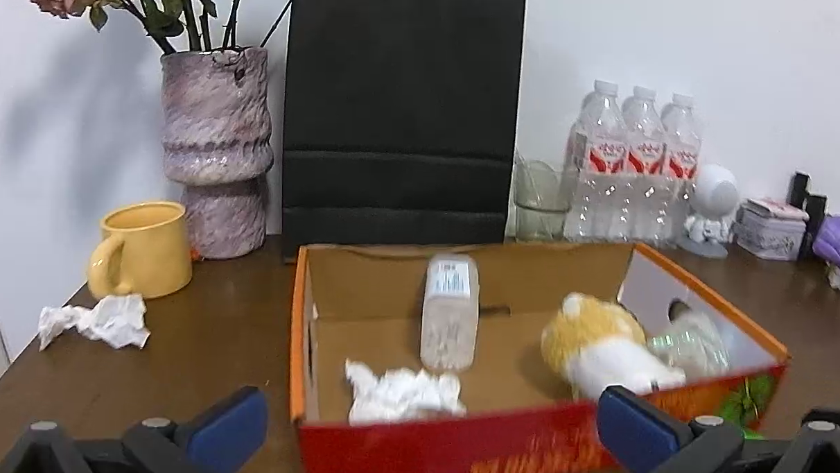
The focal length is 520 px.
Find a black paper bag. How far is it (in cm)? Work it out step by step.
Position in the image: (403, 82)
Opposite edges: (285, 109), (515, 124)
Size in pixels = √((515 − 285)² + (124 − 109)²) = 230 px
Real size ≈ 24.6 cm
Depth = focal length × real size / size in pixels = 520 × 24.6 / 230 = 55.6 cm
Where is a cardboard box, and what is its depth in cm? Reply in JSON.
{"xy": [522, 429], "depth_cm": 25.3}
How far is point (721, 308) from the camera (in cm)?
37.3
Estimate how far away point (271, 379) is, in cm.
37.0
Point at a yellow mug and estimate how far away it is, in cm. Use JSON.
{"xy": [141, 254], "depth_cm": 44.5}
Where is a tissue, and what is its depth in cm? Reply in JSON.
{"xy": [114, 323], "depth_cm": 39.2}
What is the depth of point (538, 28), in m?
0.615
